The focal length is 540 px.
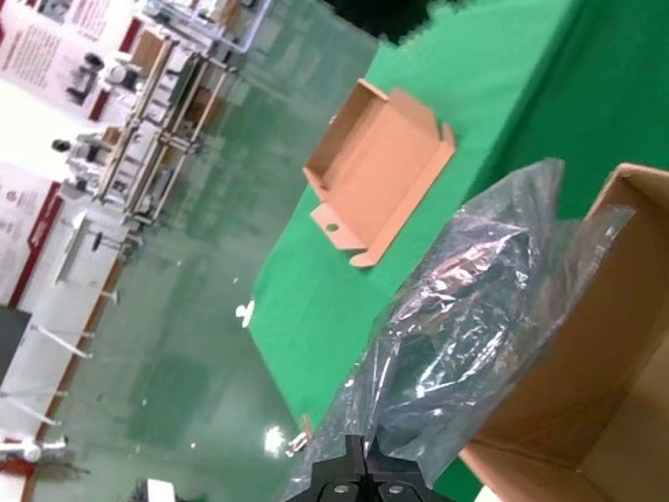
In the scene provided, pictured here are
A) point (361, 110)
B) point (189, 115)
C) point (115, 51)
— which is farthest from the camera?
point (115, 51)

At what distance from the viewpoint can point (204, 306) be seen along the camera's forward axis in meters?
4.434

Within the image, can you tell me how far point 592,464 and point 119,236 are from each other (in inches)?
319.43

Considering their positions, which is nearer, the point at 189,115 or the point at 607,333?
the point at 607,333

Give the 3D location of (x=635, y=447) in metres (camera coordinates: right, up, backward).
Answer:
(0.258, -0.168, -0.451)

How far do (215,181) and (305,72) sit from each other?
1630 millimetres

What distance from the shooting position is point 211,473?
3.010 m

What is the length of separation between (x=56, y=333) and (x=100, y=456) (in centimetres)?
338.2

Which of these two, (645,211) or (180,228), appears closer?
(645,211)

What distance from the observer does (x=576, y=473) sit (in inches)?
19.01

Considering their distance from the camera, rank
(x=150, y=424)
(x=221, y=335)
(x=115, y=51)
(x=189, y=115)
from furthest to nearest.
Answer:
(x=115, y=51)
(x=189, y=115)
(x=150, y=424)
(x=221, y=335)

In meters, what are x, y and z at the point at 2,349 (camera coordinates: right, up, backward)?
(-4.560, -1.346, -7.360)

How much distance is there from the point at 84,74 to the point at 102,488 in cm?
555.5

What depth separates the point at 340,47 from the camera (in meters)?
4.271

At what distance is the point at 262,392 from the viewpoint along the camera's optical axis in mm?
2937

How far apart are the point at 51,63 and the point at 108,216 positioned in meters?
2.191

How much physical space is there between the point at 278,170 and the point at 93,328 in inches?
210.52

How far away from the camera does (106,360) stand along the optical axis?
696.6cm

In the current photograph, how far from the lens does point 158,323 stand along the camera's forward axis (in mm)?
5479

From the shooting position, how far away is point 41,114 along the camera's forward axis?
7.532m

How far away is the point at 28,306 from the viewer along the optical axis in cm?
779.2

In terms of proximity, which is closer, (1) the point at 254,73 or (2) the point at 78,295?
(1) the point at 254,73

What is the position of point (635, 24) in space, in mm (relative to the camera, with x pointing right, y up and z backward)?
(450, 339, -794)
